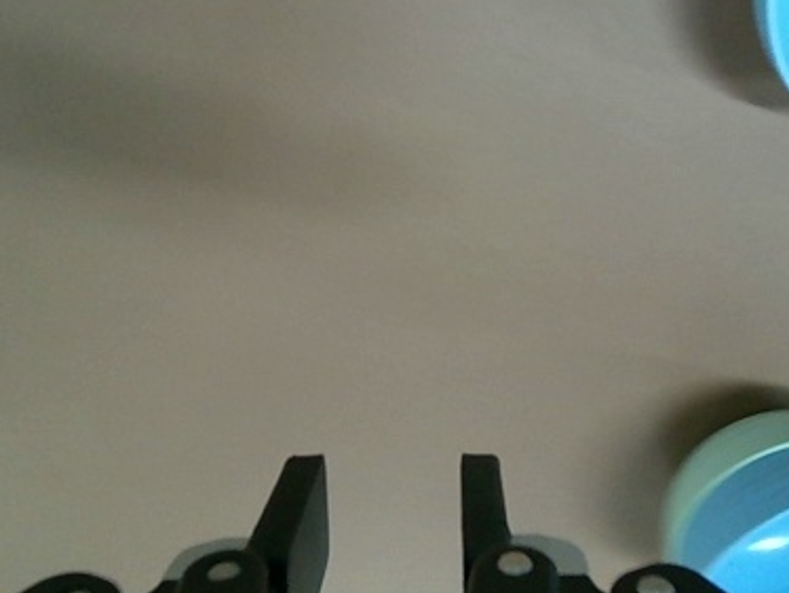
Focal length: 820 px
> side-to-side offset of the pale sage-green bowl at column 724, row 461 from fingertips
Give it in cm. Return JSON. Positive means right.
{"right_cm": 14.7}
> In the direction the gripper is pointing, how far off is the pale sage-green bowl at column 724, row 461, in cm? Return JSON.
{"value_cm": 23.0}
